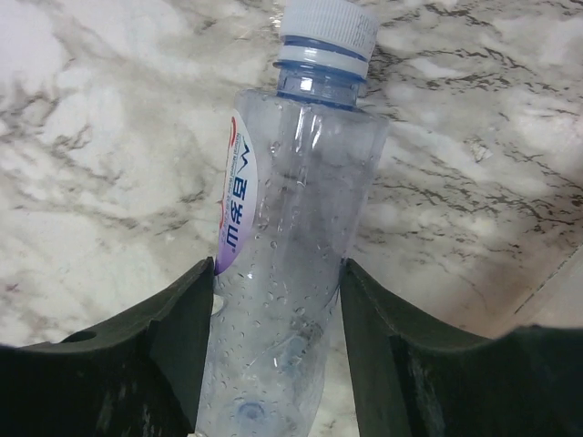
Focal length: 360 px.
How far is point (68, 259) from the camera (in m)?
0.233
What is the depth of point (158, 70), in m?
0.178
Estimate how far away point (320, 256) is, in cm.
12.5
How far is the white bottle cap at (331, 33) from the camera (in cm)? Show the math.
Real span ≈ 3.0 cm
Edges: (282, 24), (374, 42)
Apparent span = √((374 − 282)² + (42 − 24)²) = 94 px
Depth = focal length × real span / apparent span = 360 × 3.0 / 94 = 11.5 cm
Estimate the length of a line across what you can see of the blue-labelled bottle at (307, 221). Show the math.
Real span ≈ 4.9 cm
Edges: (222, 212), (355, 227)
Apparent span = √((355 − 222)² + (227 − 212)²) = 134 px
